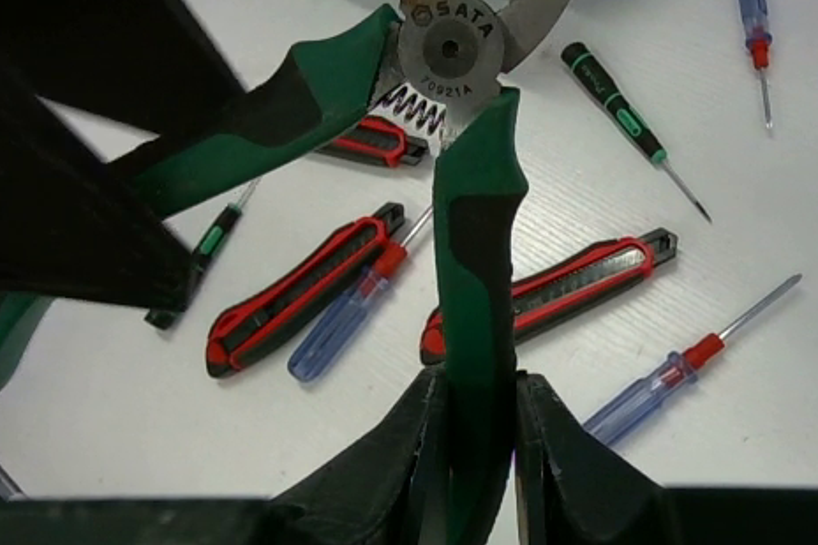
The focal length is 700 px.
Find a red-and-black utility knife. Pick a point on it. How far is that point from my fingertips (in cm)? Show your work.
Where the fingertips would meet: at (482, 385), depth ≈ 14.9 cm
Red-and-black utility knife: at (267, 321), depth ≈ 43.3 cm
Forward = object depth − fingertip depth = 43.3 − 14.9 = 28.4 cm
Right of the fingertips ≈ -13.4 cm
Down from the fingertips ≈ 0.0 cm
Straight-line distance = √(forward² + right² + down²) = √(28.4² + (-13.4)² + 0.0²) = 31.4 cm
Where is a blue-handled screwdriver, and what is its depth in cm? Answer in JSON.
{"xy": [647, 395], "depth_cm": 36.3}
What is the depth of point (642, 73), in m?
0.441
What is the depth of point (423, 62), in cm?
11.5
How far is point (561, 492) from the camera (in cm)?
7.9
